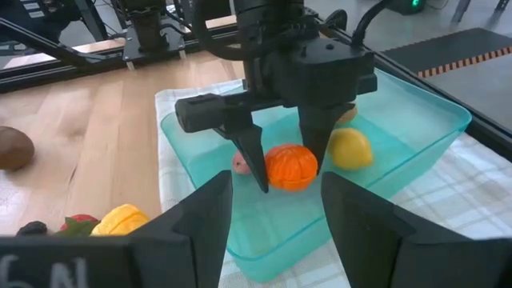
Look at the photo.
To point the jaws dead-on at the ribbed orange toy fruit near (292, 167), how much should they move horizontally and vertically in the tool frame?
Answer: The in-plane displacement from the gripper axis to the ribbed orange toy fruit near (292, 167) amounts to 2.3 centimeters to the right and 4.9 centimeters down.
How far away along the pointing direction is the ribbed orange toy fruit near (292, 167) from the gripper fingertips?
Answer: I'd say 11.6 centimeters.
